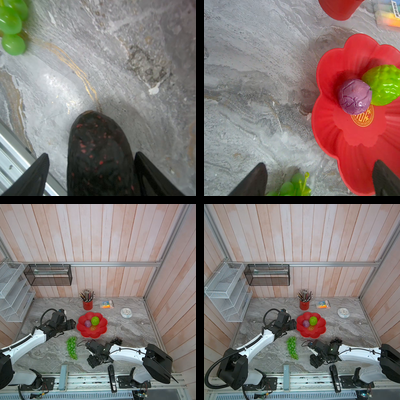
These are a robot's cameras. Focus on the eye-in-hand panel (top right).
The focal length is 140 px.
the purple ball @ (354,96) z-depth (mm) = 224
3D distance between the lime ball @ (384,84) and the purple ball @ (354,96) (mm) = 60
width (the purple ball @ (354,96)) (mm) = 55
